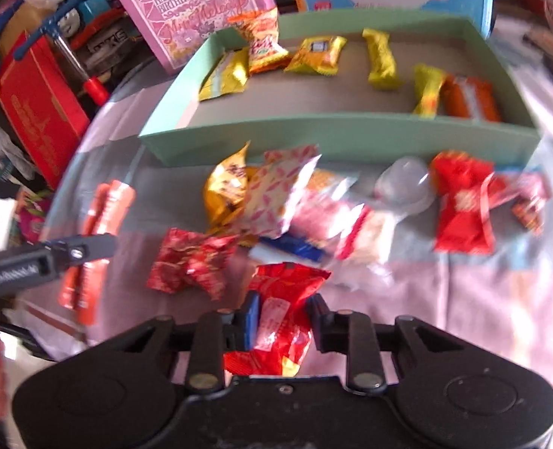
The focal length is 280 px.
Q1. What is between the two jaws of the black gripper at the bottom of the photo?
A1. A shiny red wrapped packet is between the gripper's jaws.

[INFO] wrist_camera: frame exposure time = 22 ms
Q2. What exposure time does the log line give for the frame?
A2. The log line gives an exposure time of 22 ms.

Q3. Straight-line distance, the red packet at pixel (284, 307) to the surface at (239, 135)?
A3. Approx. 163 mm.

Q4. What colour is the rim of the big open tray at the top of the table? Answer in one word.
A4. Green

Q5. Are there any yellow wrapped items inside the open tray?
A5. Yes, there are yellow wrapped items inside the tray.

